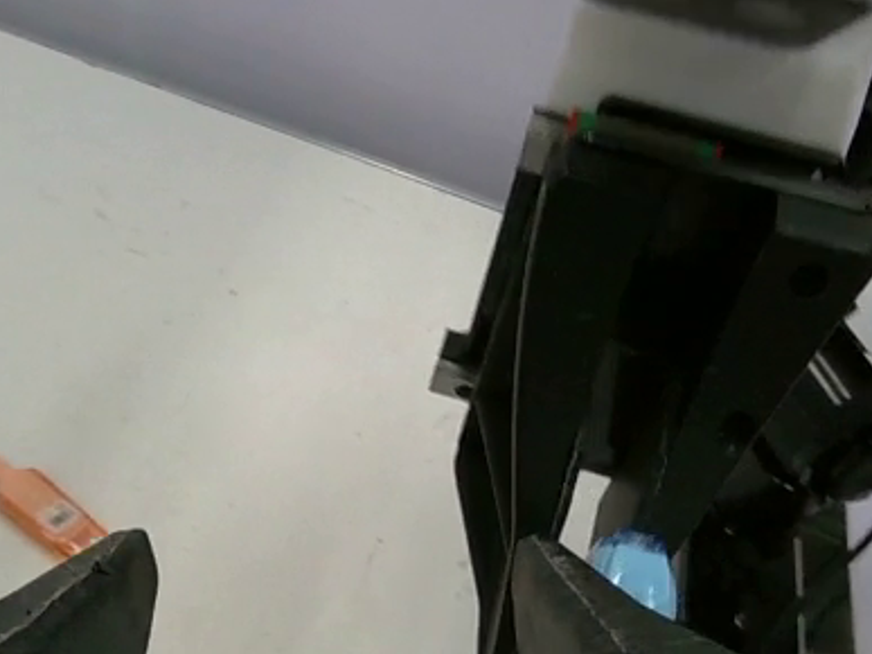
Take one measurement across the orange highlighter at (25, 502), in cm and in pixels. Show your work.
True size ≈ 2.8 cm
Endpoints: (10, 520), (48, 478)
Apparent size = √((48 − 10)² + (520 − 478)²) = 57 px
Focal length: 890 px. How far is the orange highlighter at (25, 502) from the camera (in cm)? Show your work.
Depth = focal length × true size / apparent size = 890 × 2.8 / 57 = 43.7 cm
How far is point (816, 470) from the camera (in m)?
0.451
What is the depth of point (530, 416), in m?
0.184
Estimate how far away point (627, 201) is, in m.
0.160
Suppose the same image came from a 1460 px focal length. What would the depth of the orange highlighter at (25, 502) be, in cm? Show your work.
Depth = focal length × true size / apparent size = 1460 × 2.8 / 57 = 71.7 cm
